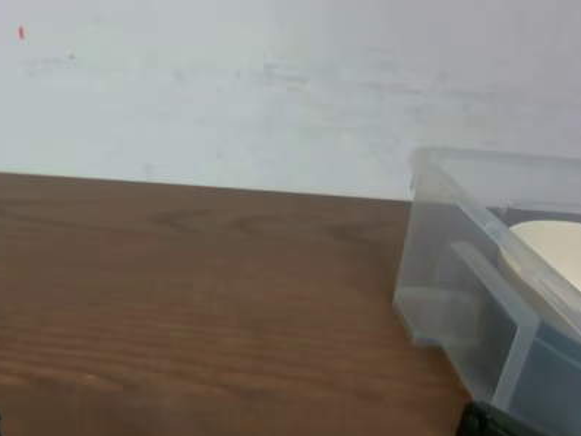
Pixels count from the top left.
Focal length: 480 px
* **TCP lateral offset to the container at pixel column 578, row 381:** 17.3 cm to the right
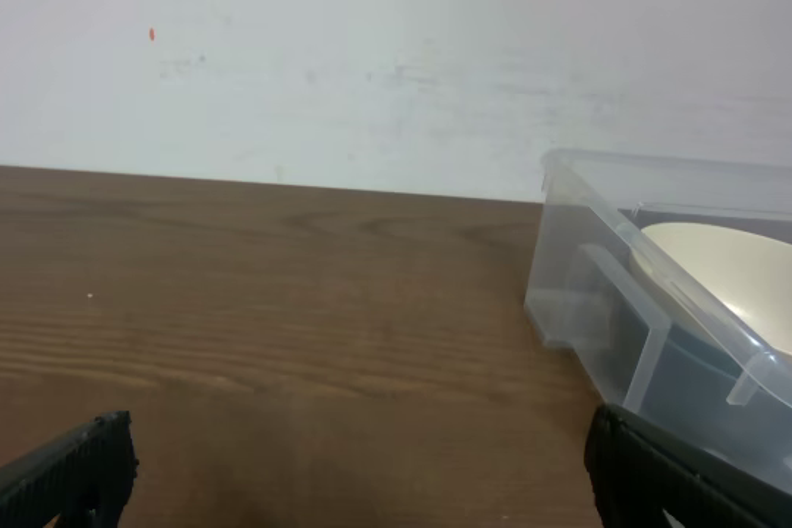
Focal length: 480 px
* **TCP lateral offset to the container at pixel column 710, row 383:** 17.3 cm to the right
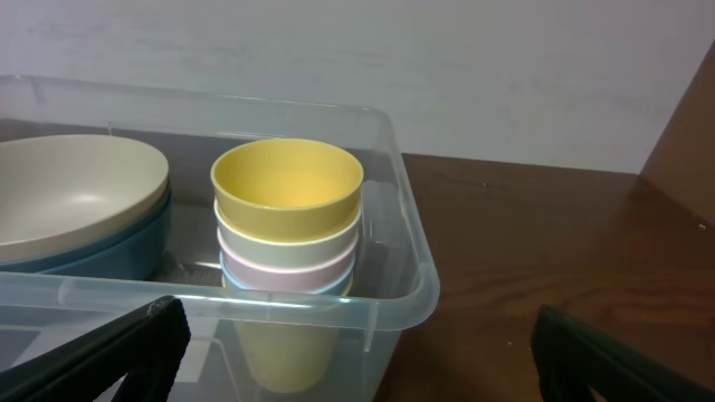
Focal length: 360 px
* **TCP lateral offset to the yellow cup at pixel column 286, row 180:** 4.1 cm to the left
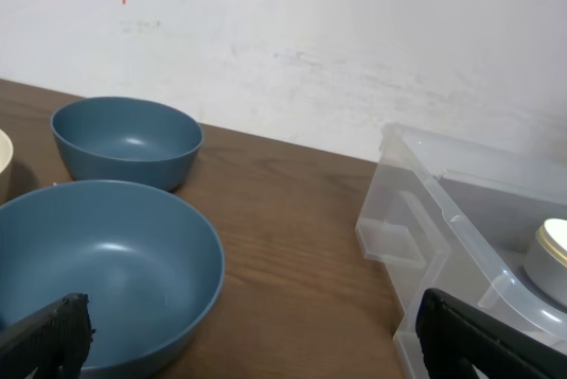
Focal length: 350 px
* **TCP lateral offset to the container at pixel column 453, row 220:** 14.7 cm to the right
